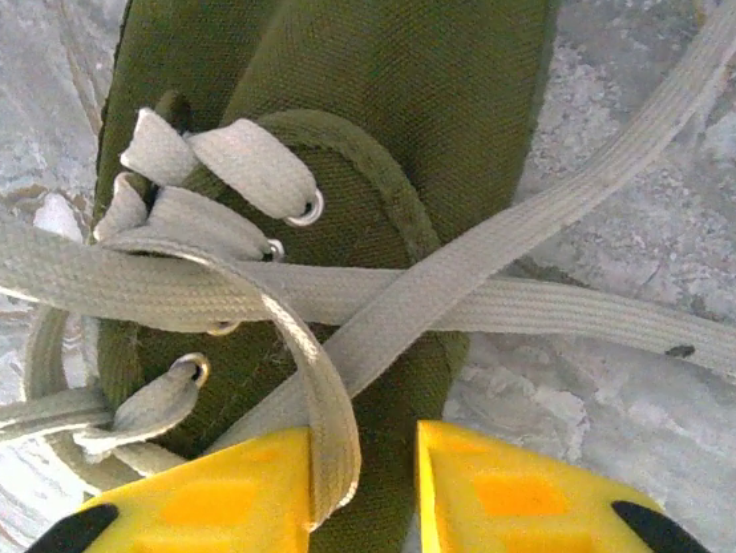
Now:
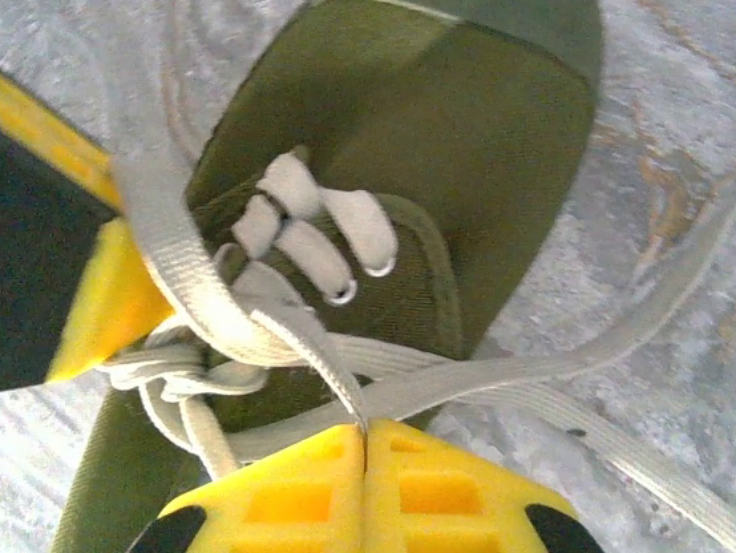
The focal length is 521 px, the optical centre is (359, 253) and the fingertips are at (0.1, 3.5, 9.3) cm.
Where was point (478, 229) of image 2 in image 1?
[432, 116]
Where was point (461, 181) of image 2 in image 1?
[382, 57]
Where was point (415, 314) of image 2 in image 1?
[379, 256]
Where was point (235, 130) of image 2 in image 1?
[133, 107]
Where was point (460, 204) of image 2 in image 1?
[393, 90]
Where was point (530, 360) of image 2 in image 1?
[584, 272]
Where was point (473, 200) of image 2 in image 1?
[409, 77]
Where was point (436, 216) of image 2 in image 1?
[362, 118]
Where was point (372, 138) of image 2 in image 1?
[266, 49]
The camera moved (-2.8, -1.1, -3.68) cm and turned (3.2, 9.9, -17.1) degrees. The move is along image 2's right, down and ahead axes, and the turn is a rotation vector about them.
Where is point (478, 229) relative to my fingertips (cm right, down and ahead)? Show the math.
In image 1: (432, 116)
Lens distortion: small
Corrected for the turn = (432, 116) rotated by (-3.2, -9.9, 17.1) degrees = (374, 162)
Parallax in x = 374 − 478 = -104 px
Pixels from centre = 374 − 359 = 15 px
Depth = (focal length × move right − pixels from centre × move ahead) ÷ parallax = (521 × (-2.8) − 15 × (-3.68)) ÷ (-104) = (-1458.8 − (-55.2)) ÷ (-104) = -1403.6 ÷ (-104) = 13.5 cm
Right of the camera = (x − centre x) × depth ÷ focal length = (478 − 359) × 13.5 ÷ 521 = 3.1 cm
Down from the camera = (y − centre y) × depth ÷ focal length = (229 − 253) × 13.5 ÷ 521 = -0.6 cm
From the fingertips = (right, down, depth) − fingertips = (3.1, -0.6, 13.5) − (0.1, 3.5, 9.3) = (3.0, -4.1, 4.2) cm
Is that point where the fingertips would close? no
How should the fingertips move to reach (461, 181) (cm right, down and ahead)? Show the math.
In image 1: (382, 57)
Lens distortion: small
Corrected for the turn = (382, 57) rotated by (-3.2, -9.9, 17.1) degrees = (345, 91)
Parallax in x = 345 − 461 = -116 px
Pixels from centre = 345 − 359 = -14 px
Depth = (focal length × move right − pixels from centre × move ahead) ÷ parallax = (521 × (-2.8) − (-14) × (-3.68)) ÷ (-116) = (-1458.8 − 51.52) ÷ (-116) = -1510.32 ÷ (-116) = 13.0 cm
Right of the camera = (x − centre x) × depth ÷ focal length = (461 − 359) × 13.0 ÷ 521 = 2.5 cm
Down from the camera = (y − centre y) × depth ÷ focal length = (181 − 253) × 13.0 ÷ 521 = -1.8 cm
From the fingertips = (right, down, depth) − fingertips = (2.5, -1.8, 13.0) − (0.1, 3.5, 9.3) = (2.4, -5.3, 3.7) cm
Is that point where the fingertips would close? no
